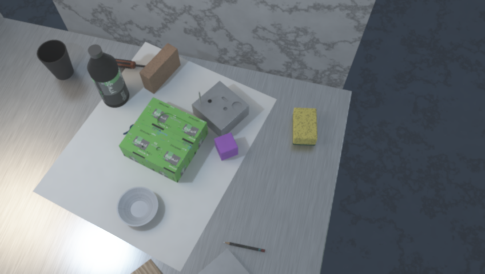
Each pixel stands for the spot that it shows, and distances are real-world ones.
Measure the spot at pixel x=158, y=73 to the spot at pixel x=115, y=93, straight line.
117 millimeters
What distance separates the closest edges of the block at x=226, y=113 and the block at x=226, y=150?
12 millimeters
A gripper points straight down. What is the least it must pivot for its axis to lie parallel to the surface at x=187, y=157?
1°
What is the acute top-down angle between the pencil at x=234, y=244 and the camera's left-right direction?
12°
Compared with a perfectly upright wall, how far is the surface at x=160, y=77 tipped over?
0°
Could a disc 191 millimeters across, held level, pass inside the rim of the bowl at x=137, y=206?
no
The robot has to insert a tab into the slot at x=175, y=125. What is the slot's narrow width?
42 millimeters
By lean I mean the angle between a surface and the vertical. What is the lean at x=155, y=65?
90°
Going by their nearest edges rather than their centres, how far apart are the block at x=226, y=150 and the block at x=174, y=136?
32 millimeters
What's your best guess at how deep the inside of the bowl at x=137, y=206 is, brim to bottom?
22 millimeters
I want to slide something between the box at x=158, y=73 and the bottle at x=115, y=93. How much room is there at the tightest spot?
41 millimeters
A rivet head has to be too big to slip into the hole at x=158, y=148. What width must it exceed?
11 millimeters
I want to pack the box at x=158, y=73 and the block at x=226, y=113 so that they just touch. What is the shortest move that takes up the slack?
120 millimeters
